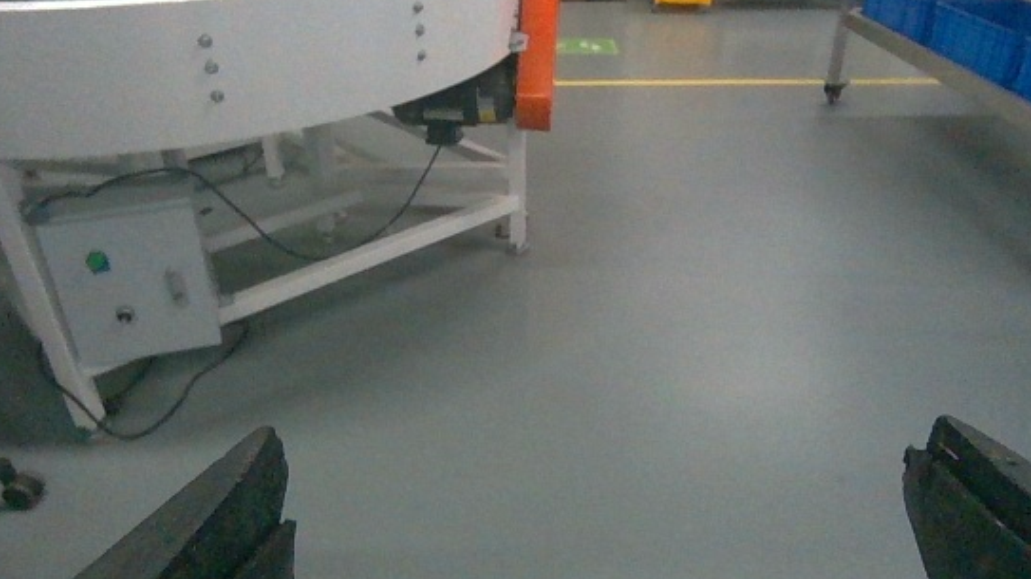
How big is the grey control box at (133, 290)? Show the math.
True span ≈ 33.6 cm
Edges: (107, 191), (151, 356)
Span in the image = √((151 - 107)² + (356 - 191)²) = 171 px
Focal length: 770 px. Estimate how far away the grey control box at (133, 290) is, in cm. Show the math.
Distance = focal length · true span / span in the image = 770 · 33.6 / 171 = 151.3 cm
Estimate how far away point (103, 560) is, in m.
0.073
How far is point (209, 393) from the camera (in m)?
1.671
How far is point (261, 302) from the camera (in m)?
1.696
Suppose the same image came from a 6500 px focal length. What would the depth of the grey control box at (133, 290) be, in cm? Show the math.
Distance = focal length · true span / span in the image = 6500 · 33.6 / 171 = 1277.2 cm
